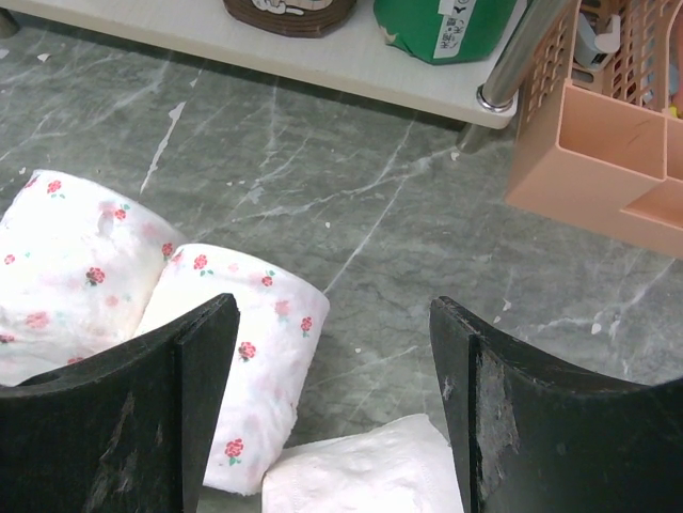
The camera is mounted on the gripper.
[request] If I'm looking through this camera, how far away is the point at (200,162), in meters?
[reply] 0.369 meters.
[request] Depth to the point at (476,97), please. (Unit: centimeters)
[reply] Depth: 34.1 centimeters.
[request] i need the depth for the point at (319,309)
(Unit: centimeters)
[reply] The depth is 25.6 centimeters.
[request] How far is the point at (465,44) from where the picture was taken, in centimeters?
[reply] It's 32.8 centimeters away.
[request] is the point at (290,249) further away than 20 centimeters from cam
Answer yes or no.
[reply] yes
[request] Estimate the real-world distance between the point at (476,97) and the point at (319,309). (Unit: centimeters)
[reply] It's about 21.9 centimeters.
